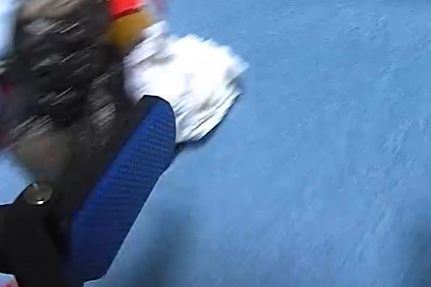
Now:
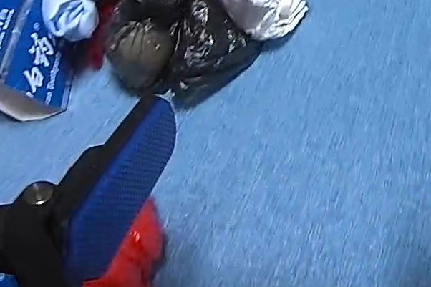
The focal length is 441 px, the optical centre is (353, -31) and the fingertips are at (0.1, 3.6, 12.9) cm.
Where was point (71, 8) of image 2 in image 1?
out of view
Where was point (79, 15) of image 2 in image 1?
out of view
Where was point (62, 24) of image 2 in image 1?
out of view
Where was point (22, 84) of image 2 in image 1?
out of view
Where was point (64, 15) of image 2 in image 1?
out of view
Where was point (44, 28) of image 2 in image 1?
out of view
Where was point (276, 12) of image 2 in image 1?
[192, 112]
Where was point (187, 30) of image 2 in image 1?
[86, 136]
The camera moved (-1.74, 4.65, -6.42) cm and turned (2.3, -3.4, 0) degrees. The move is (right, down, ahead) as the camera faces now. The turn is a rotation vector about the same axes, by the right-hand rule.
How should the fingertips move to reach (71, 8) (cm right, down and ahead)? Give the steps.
In image 1: out of view, so can't triangulate
Estimated depth: about 22.4 cm
Right of the camera: about -16.9 cm
Down from the camera: about 2.3 cm
Offset = (right, down, depth) - fingertips = (-16.9, 2.3, 22.4) - (0.1, 3.6, 12.9) = (-17.0, -1.3, 9.5) cm
If I closed now, would that point be between the fingertips? no
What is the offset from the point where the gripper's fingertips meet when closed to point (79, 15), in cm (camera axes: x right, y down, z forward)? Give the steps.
In image 1: out of view, so can't triangulate
Estimated depth: about 22.7 cm
Right of the camera: about -16.5 cm
Down from the camera: about 2.7 cm
Offset = (right, down, depth) - fingertips = (-16.5, 2.7, 22.7) - (0.1, 3.6, 12.9) = (-16.6, -0.9, 9.8) cm
If I closed now, would that point be between the fingertips? no
